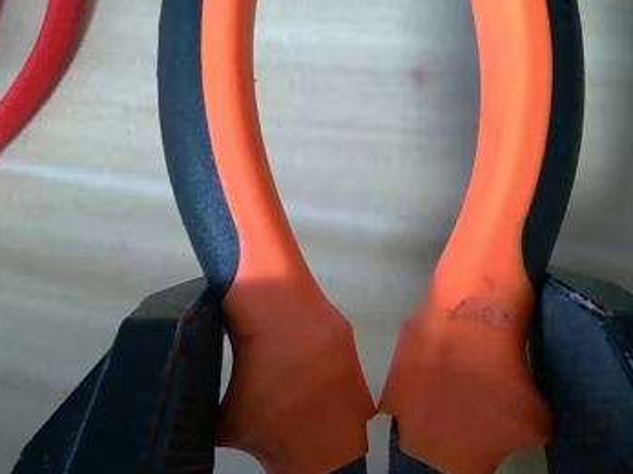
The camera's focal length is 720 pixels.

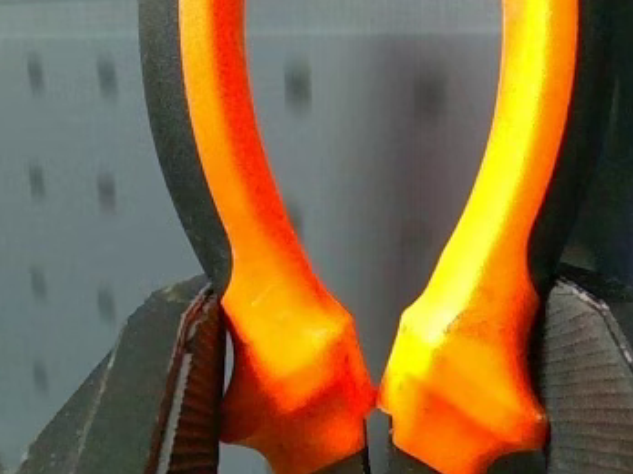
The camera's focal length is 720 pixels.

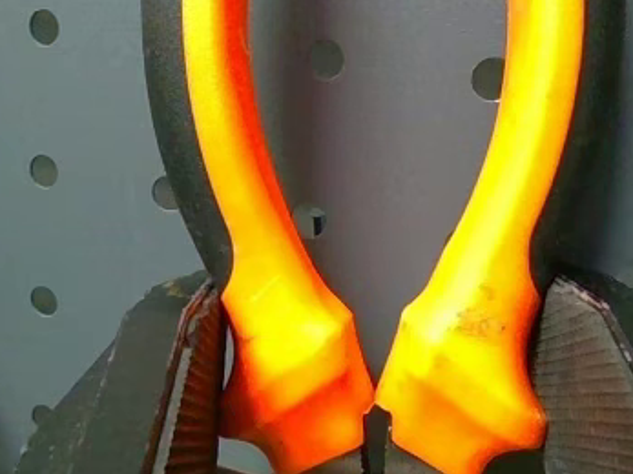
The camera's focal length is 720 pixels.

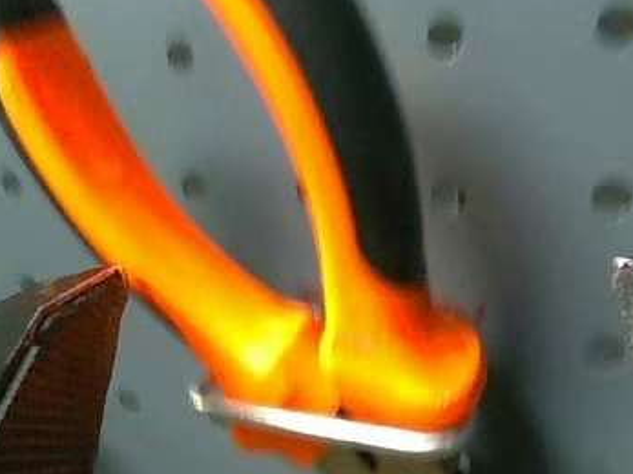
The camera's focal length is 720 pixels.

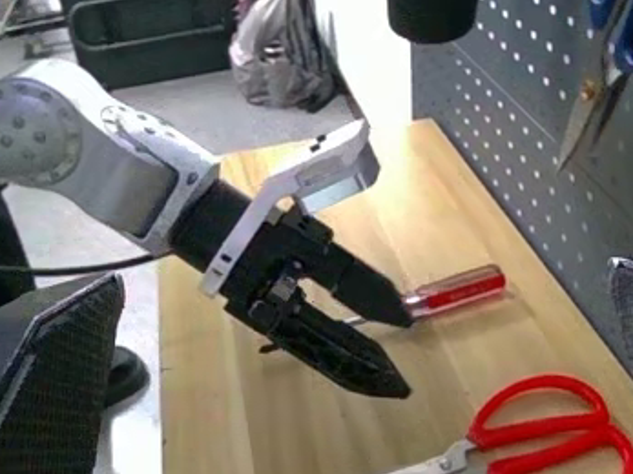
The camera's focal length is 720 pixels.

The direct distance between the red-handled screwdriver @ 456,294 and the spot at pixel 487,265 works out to 3.4 centimetres.
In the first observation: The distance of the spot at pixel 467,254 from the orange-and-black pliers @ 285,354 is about 2.5 centimetres.
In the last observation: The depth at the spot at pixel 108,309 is 9.8 centimetres.
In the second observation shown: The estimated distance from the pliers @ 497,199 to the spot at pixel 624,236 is 4.4 centimetres.
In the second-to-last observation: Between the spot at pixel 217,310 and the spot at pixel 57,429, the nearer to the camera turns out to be the spot at pixel 57,429.
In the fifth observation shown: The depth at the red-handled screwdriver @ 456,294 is 50.3 centimetres.
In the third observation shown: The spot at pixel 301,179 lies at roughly 11.4 centimetres from the camera.
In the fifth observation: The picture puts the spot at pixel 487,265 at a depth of 51.5 centimetres.
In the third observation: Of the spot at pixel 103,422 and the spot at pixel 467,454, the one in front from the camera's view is the spot at pixel 103,422.
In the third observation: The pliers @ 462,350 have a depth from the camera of 8.4 centimetres.
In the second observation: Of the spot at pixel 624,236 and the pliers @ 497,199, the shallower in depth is the pliers @ 497,199.
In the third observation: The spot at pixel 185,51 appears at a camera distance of 8.2 centimetres.
